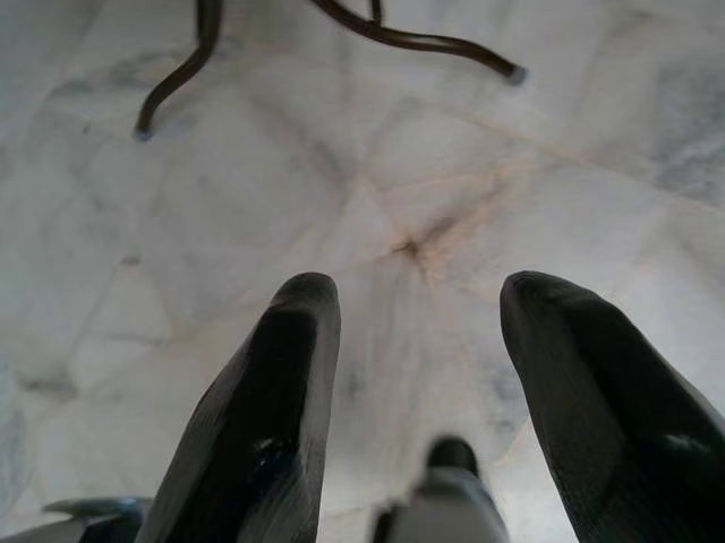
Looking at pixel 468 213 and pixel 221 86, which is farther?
pixel 221 86

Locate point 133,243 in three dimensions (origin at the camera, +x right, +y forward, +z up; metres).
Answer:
(-0.404, 0.813, 0.034)

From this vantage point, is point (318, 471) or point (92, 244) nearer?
point (318, 471)

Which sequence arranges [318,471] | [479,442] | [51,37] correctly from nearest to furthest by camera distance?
[318,471] < [479,442] < [51,37]

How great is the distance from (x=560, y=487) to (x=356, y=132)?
0.73m

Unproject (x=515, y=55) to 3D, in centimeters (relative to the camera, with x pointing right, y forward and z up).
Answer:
(25.3, 73.7, 33.6)

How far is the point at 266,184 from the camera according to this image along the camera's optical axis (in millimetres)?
791

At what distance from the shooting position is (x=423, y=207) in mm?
691

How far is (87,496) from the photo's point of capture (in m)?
0.73

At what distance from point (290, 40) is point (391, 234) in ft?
1.41

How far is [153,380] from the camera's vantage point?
757mm

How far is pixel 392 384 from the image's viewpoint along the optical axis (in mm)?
648

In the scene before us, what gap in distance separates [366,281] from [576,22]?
56.2 centimetres

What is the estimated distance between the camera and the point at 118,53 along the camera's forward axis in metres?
0.87

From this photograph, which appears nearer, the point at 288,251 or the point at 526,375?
the point at 526,375

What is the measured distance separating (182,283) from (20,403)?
1.174 feet

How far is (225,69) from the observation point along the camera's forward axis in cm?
84.3

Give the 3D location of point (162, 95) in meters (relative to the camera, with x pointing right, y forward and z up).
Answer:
(-0.324, 0.749, 0.275)

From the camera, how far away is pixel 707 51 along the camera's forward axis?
2.341ft

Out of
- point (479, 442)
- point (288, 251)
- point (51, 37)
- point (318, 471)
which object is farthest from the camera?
point (51, 37)

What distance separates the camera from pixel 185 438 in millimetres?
62

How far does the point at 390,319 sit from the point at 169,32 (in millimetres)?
689

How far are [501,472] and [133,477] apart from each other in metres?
0.56
